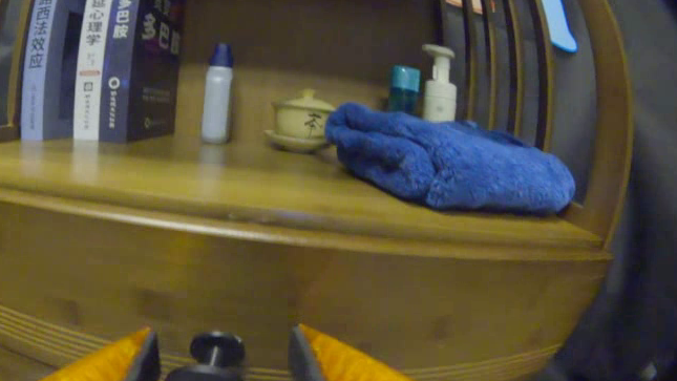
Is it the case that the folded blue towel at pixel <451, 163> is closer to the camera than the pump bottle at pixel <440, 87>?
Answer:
Yes.
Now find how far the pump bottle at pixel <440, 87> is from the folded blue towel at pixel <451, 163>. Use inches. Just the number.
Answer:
10.9
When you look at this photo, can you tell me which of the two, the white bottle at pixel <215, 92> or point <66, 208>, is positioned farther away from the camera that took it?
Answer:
white bottle at pixel <215, 92>
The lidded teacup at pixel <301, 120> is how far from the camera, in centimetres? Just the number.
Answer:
37.2
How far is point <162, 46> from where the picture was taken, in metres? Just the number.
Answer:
0.345
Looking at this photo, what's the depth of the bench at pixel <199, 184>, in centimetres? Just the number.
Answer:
17.1
